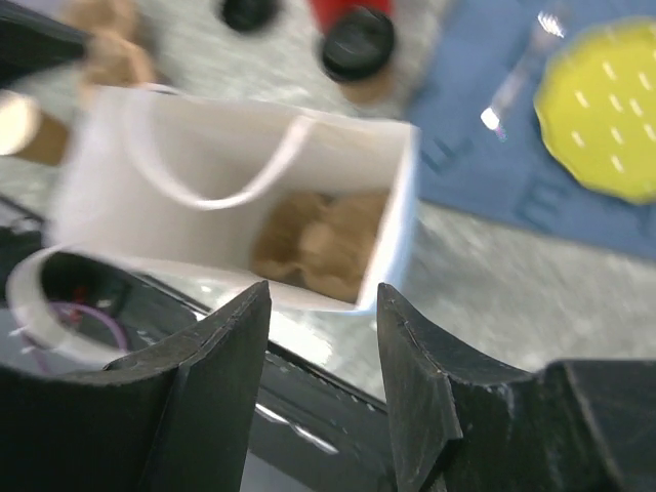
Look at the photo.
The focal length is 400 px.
- please estimate depth for the bag at (400, 205)
- Roughly 21.6 cm from the viewpoint.
- Find the depth of the spot at pixel (75, 350).
- 54.3 cm.
- The spot at pixel (269, 71) and the spot at pixel (311, 168): which one is nearer to the camera?
- That's the spot at pixel (311, 168).
